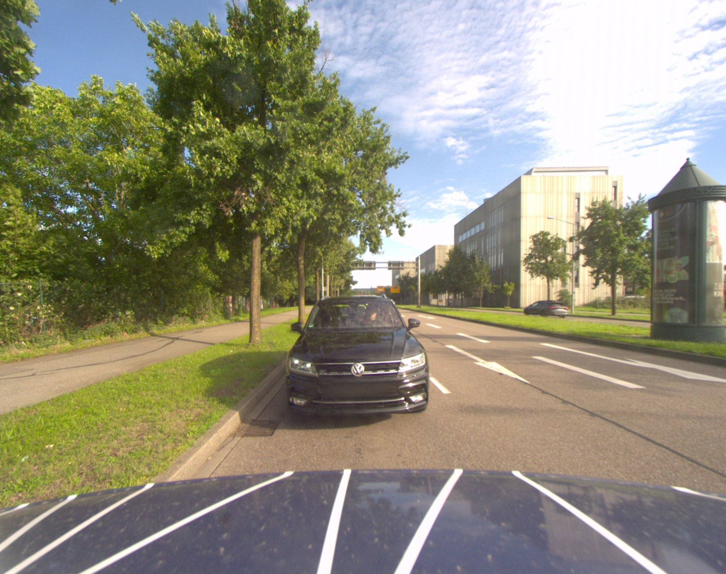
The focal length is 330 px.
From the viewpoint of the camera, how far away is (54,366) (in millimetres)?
7138

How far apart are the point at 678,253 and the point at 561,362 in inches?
208

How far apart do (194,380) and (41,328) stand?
212 inches

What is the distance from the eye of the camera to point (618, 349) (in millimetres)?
9670

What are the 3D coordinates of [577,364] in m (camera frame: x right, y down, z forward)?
(5.05, 1.86, 7.96)

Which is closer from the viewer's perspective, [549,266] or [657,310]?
[657,310]

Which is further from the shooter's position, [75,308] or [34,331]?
[75,308]

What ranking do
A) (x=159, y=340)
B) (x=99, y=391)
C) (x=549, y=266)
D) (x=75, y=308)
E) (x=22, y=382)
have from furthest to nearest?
(x=549, y=266) > (x=159, y=340) > (x=75, y=308) > (x=22, y=382) > (x=99, y=391)

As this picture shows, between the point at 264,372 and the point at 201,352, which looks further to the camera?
the point at 201,352

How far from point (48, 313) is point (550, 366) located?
12786 mm

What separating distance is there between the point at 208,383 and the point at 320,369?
3672 millimetres

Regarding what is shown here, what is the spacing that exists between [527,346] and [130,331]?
1367 centimetres

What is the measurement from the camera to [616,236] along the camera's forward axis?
93.2 feet

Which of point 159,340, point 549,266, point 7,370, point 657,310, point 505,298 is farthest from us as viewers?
point 505,298

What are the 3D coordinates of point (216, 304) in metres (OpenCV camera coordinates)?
(-9.62, 1.15, 20.92)

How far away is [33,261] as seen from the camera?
33.9ft

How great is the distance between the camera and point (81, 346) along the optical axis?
9.21 meters

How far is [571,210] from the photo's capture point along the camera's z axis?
60.5 m

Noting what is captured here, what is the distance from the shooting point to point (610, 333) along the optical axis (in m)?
12.5

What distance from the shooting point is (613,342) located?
397 inches

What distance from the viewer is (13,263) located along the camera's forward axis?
29.8 feet

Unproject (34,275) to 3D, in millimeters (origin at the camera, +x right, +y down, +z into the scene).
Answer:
(-9841, -329, 9365)

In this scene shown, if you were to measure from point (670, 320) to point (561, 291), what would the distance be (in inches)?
2022
